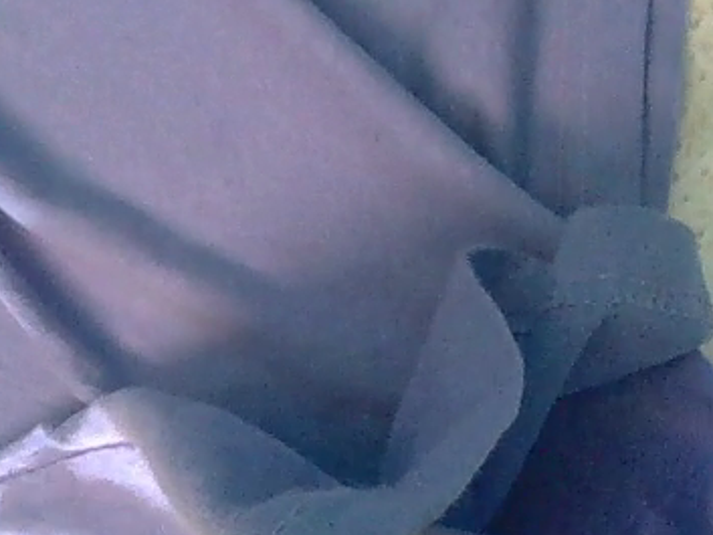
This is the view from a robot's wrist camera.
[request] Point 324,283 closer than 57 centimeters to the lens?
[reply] yes
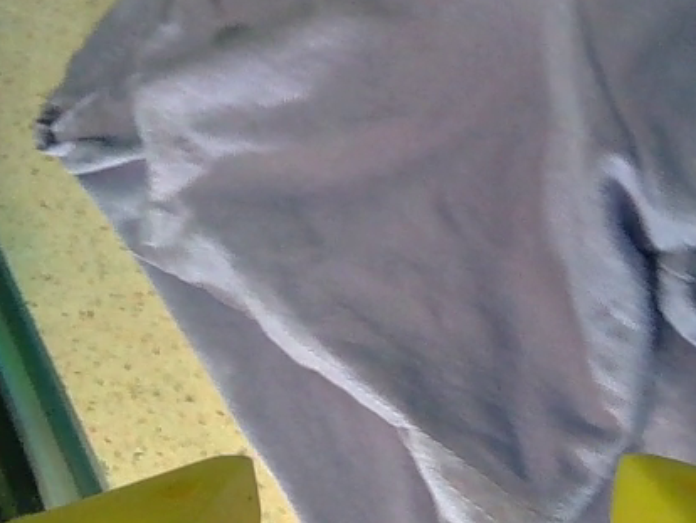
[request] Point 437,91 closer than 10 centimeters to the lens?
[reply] no
